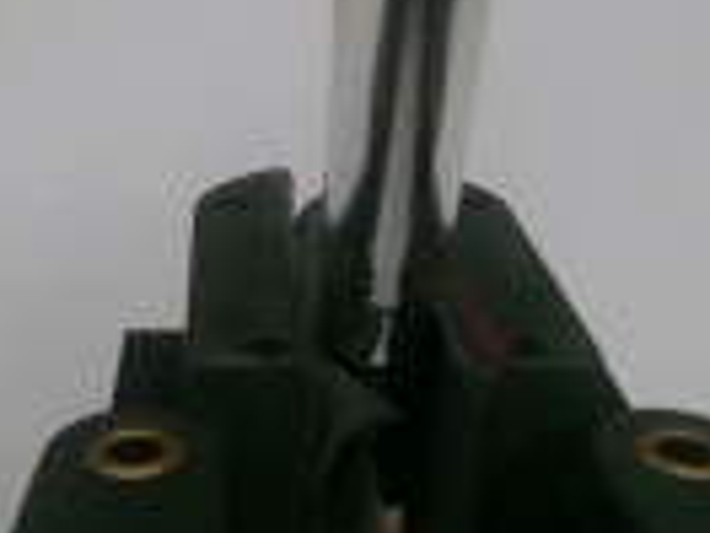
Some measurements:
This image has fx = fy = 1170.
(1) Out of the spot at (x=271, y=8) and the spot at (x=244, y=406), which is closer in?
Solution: The spot at (x=244, y=406).
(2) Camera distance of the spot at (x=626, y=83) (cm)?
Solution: 28.5 centimetres.
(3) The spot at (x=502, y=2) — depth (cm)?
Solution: 29.5 centimetres.
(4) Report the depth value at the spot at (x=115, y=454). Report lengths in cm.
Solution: 7.4 centimetres.
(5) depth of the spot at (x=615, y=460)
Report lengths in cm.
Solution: 7.4 centimetres.
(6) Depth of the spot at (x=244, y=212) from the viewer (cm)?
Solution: 10.5 centimetres.
